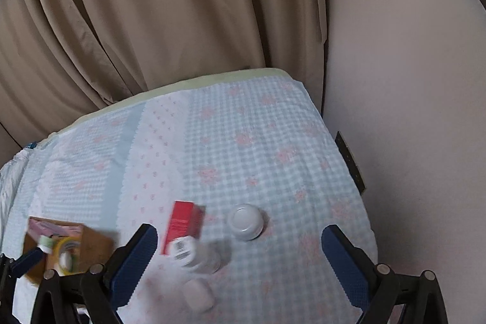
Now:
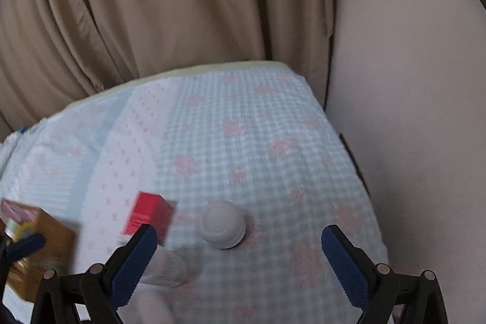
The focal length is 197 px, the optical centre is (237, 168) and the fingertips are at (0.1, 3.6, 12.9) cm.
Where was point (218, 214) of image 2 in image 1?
[243, 215]
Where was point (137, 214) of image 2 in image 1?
[175, 220]
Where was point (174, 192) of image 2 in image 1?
[202, 198]
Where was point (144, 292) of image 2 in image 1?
[187, 280]
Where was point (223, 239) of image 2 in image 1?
[247, 233]
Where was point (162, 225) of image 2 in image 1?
[196, 226]
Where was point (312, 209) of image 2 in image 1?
[313, 205]
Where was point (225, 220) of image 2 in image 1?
[248, 219]
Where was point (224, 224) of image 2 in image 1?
[248, 221]
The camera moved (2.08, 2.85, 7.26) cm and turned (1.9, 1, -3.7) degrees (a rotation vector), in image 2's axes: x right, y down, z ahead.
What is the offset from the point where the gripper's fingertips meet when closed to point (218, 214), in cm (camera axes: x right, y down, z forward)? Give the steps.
Same point in image 1: (243, 215)
Lens distortion: small
Without the rotation = (243, 215) rotated by (-1.9, -1, 3.7) degrees = (236, 222)
Disparity in x = 236 - 218 = 18 px
Pixels from centre = 236 - 237 = -1 px
Depth = (focal length * move right - pixels from centre * move ahead) / disparity = (197 * 2.08 - (-1) * 7.26) / 18 = (409.76 - (-7.26)) / 18 = 417.02 / 18 = 23.2 cm
Right of the camera: about -2.2 cm
Down from the camera: about 5.6 cm
Offset = (right, down, depth) - fingertips = (-2.2, 5.6, 23.2) - (0.1, 3.6, 12.9) = (-2.3, 2.0, 10.3) cm
Is that point where the fingertips would close? no
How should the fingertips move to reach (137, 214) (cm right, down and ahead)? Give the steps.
Same point in image 1: (175, 220)
Lens distortion: too large to triangulate
Depth: about 23.9 cm
Right of the camera: about -13.7 cm
Down from the camera: about 6.4 cm
Offset = (right, down, depth) - fingertips = (-13.7, 6.4, 23.9) - (0.1, 3.6, 12.9) = (-13.8, 2.8, 11.0) cm
Is that point where the fingertips would close? no
